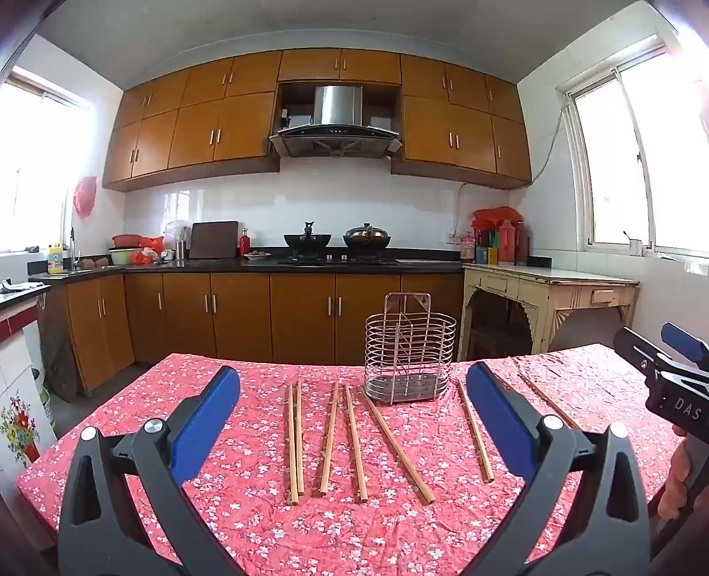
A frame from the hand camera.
- What's the distance from my viewpoint to the kitchen counter located at <266, 266> in feet? Round it. Say it as you would aloud.
- five feet
- Range to the surface at <133, 306> in feet? Round it. Say it as you would aloud.
- five feet
- The surface at <319, 91> is how far from the camera in feet? Round it. Say it as you would aloud.
- five feet
- Guess how far the surface at <460, 319> is from the lens. In feet, please. Round it. Say it as you would aloud.
- five feet
- between the surface at <163, 270> and the surface at <514, 114> which is further from camera
- the surface at <514, 114>
- Range to the surface at <399, 204> in feet? Round it. Say it as you would aloud.
- seven feet
- Which lies at the greater depth: the cream side table located at <548, 287> or the red flowered cloth located at <248, 510>?
- the cream side table
